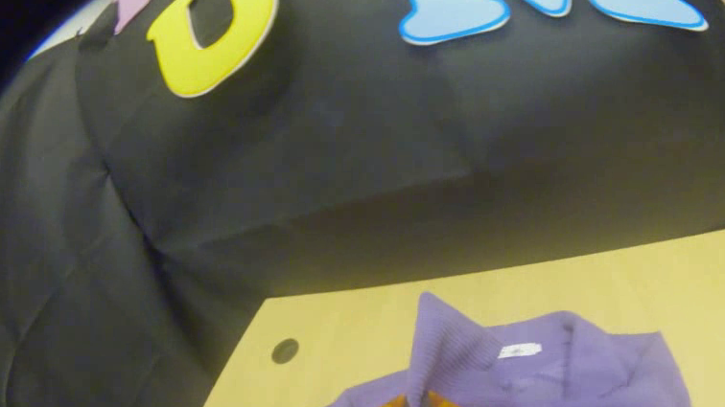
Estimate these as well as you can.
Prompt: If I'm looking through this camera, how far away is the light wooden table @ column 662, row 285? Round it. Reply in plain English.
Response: From where the picture was taken, the light wooden table @ column 662, row 285 is about 10 inches away.

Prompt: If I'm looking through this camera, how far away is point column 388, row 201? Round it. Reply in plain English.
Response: From where the picture was taken, point column 388, row 201 is about 17 inches away.

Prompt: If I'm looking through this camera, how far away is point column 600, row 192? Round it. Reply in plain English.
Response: From where the picture was taken, point column 600, row 192 is about 13 inches away.

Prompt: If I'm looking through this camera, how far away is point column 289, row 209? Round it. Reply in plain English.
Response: From where the picture was taken, point column 289, row 209 is about 20 inches away.

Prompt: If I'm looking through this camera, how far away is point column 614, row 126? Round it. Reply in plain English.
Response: From where the picture was taken, point column 614, row 126 is about 11 inches away.

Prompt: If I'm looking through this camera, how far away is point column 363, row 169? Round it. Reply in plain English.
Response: From where the picture was taken, point column 363, row 169 is about 17 inches away.

